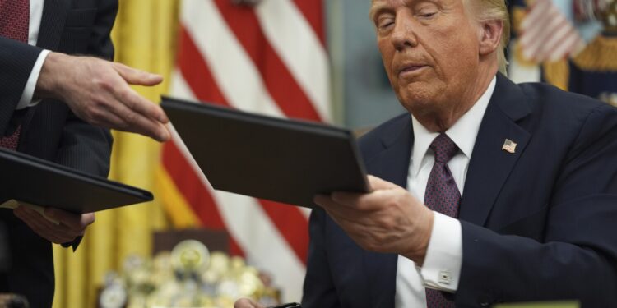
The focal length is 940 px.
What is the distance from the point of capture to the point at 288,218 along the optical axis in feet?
16.2

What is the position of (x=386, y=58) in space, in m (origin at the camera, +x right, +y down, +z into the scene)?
(0.20, -0.24, 2.39)

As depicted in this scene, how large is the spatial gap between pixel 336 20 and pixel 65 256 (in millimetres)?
1860

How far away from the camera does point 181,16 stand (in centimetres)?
479

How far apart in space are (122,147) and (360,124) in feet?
4.24

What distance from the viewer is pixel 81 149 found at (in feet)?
7.55

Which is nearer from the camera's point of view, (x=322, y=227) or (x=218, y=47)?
(x=322, y=227)

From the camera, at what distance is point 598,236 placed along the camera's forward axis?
6.55ft

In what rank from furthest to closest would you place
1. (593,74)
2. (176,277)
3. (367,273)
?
(593,74) → (176,277) → (367,273)

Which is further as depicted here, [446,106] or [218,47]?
[218,47]

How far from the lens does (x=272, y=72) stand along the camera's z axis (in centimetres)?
496

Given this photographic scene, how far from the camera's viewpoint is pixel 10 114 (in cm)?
197

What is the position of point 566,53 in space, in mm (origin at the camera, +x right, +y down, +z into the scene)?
(1311, -510, 4797)

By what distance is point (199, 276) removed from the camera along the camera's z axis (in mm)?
4035

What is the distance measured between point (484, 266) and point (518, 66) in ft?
9.86

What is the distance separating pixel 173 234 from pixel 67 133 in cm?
206

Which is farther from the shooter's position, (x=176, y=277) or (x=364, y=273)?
(x=176, y=277)

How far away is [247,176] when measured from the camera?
1832 mm

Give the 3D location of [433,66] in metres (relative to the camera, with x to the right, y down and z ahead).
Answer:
(0.30, -0.21, 2.29)

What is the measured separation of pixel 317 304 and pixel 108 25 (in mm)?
915

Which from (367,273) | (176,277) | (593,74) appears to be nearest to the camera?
(367,273)

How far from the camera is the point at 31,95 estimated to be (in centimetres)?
195

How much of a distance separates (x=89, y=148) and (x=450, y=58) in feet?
2.99
